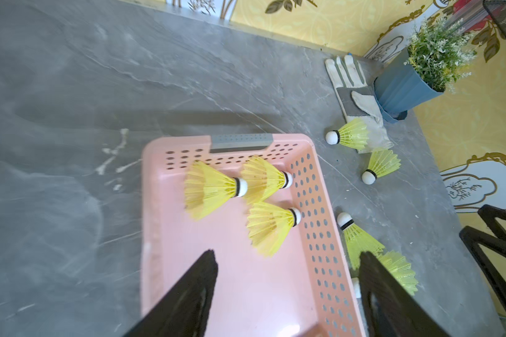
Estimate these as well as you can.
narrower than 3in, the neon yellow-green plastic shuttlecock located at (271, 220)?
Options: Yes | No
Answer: Yes
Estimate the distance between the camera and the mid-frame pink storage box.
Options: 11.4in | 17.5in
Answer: 11.4in
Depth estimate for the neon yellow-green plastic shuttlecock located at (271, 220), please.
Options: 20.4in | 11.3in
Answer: 11.3in
